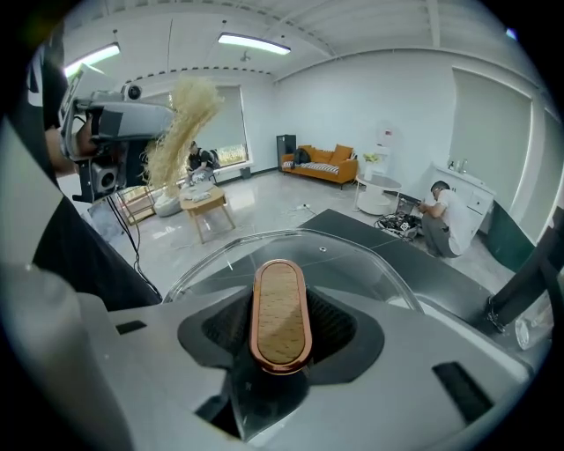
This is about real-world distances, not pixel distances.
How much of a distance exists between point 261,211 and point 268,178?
67.59 inches

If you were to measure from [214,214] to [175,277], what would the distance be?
3.762ft

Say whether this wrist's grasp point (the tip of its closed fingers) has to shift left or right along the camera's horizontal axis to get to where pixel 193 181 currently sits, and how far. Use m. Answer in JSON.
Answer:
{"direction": "left", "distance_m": 1.382}

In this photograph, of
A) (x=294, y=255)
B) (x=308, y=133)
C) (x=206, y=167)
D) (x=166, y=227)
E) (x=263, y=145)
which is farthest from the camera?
(x=263, y=145)

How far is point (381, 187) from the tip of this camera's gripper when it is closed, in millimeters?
1691

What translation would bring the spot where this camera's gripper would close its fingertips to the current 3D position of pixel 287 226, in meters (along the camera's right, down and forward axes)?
(0.084, -0.012, 1.461)

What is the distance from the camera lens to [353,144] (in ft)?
7.522

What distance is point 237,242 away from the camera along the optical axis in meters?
0.229

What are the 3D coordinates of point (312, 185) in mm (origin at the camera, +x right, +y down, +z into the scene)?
(645, -786, 2661)

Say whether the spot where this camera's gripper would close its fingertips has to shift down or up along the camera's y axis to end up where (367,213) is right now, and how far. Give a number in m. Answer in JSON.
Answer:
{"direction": "up", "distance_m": 0.188}

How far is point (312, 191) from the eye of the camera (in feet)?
7.806

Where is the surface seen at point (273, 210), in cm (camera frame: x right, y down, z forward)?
(-11.0, -19.4, 193.3)

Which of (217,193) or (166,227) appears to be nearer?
(217,193)

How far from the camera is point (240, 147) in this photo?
134.17 inches

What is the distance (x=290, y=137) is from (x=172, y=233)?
11.622ft

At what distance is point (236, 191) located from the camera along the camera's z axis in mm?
2751

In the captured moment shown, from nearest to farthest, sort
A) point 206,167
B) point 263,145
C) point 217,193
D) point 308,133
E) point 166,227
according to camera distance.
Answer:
point 217,193 < point 166,227 < point 206,167 < point 308,133 < point 263,145

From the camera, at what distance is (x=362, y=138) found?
2.096 meters

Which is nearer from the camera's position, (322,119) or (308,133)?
(322,119)

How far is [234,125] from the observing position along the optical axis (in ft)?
10.009

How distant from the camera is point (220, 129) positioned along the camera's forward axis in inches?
114.44

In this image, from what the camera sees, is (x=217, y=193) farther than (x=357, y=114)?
No

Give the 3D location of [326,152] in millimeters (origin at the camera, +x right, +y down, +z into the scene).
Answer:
(1023, -1595, 2724)

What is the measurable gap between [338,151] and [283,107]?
2210 mm

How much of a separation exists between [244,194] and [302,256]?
2.579 meters

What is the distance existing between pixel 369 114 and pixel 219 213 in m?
3.191

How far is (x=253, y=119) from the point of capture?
3156 mm
